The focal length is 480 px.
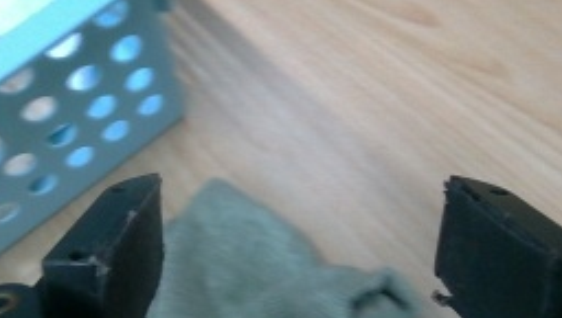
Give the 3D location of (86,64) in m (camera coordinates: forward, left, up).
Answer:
(0.130, 0.054, 0.026)

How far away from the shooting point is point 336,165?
0.593ft

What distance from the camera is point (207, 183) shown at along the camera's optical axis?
0.164 m

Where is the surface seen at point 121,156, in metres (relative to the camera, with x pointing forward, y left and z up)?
(0.176, 0.060, 0.001)

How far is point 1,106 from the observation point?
0.388 feet

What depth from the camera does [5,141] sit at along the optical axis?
0.416 ft

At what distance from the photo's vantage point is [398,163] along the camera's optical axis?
0.181 metres

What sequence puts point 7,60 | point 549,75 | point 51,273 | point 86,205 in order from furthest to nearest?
point 549,75 → point 86,205 → point 7,60 → point 51,273

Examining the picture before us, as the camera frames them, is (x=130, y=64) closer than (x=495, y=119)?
Yes

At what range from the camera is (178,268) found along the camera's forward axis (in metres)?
0.142

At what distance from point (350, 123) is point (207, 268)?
80mm

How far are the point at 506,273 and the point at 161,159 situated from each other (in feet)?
0.438

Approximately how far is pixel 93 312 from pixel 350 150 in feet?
0.429

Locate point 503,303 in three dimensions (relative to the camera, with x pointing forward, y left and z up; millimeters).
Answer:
(80, -37, -24)

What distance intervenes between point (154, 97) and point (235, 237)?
0.186 ft

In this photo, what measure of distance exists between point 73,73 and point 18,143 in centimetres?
2.6

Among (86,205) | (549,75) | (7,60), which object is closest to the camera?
(7,60)

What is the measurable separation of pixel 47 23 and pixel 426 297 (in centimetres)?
13.7

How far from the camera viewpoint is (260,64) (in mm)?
203

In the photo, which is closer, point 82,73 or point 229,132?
point 82,73

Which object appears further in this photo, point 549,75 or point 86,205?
point 549,75

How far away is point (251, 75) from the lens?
200mm

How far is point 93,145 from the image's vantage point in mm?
158
